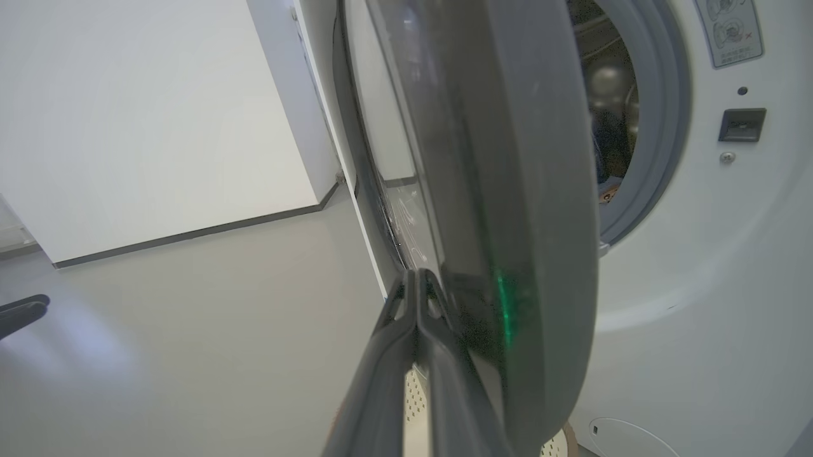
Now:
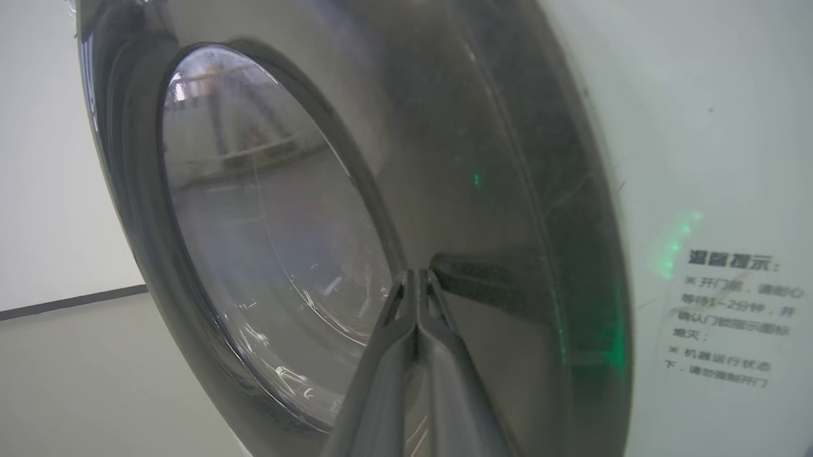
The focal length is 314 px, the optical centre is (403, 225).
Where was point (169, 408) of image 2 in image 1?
[328, 286]
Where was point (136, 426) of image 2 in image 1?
[308, 296]
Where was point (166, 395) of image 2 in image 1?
[323, 278]
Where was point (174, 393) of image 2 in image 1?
[329, 277]
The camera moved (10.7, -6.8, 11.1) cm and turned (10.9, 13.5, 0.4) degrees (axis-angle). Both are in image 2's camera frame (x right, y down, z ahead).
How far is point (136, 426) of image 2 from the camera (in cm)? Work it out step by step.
In image 1: (308, 296)
Lens distortion: too large to triangulate
Estimated depth: about 64.8 cm
